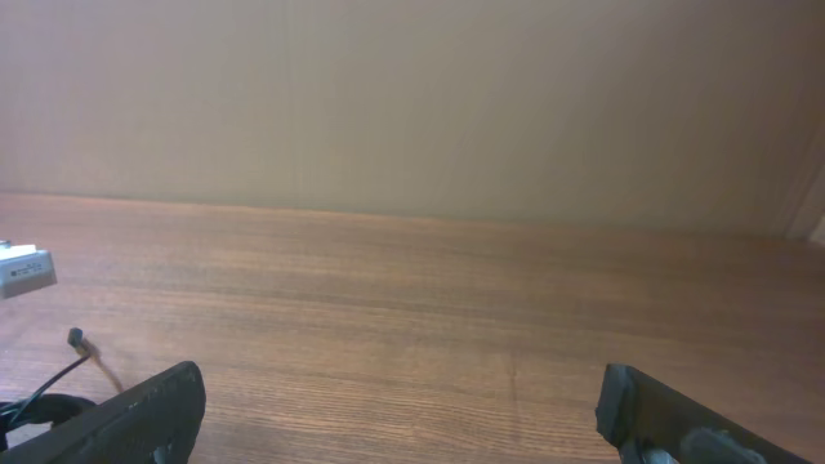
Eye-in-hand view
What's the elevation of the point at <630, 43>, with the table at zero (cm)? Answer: 24.8
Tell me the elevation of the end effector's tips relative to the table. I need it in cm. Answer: 18.5
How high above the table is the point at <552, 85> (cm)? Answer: 19.4
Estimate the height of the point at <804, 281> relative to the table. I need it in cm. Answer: 0.0
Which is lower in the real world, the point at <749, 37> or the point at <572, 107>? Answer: point at <572, 107>
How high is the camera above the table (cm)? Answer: 25.8
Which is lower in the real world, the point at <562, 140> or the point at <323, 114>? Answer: point at <562, 140>
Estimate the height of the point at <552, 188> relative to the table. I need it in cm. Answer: 5.1
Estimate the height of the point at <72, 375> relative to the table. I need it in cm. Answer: 0.0
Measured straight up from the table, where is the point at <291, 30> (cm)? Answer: 25.0
